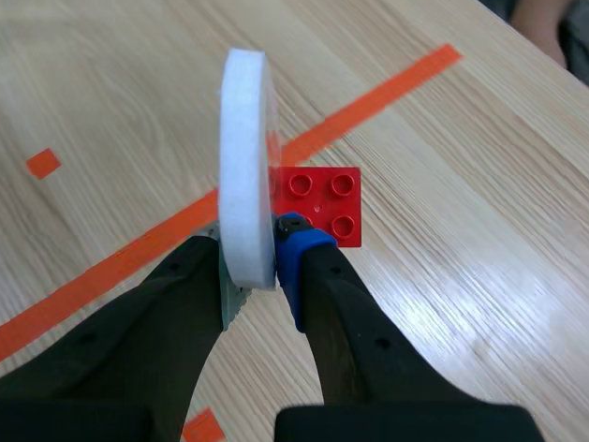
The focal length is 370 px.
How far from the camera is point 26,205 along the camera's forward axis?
257mm

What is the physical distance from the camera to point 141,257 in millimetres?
246

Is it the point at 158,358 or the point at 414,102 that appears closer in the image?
the point at 158,358

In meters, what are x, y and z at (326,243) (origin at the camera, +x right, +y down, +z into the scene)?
(0.009, 0.007, 0.106)

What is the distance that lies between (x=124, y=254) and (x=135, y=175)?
5.9 cm

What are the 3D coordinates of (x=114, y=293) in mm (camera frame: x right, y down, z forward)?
(-116, 47, 237)

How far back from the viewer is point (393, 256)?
250mm

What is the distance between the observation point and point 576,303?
0.241m

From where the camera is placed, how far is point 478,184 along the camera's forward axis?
271 millimetres

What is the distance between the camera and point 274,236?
0.381ft

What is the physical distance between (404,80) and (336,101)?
0.206ft

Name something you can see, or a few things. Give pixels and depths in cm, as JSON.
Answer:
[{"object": "red brick", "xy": [324, 206], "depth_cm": 15.1}, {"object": "leaf tile", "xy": [246, 206], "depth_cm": 8.9}]

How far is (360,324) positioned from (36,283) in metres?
0.247

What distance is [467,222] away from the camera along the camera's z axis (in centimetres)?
26.0

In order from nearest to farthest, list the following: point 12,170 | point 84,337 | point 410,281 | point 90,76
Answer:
point 84,337 → point 410,281 → point 12,170 → point 90,76

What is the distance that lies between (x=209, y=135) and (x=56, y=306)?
0.155 m

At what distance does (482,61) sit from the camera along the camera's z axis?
12.32 inches

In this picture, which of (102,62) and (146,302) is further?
(102,62)
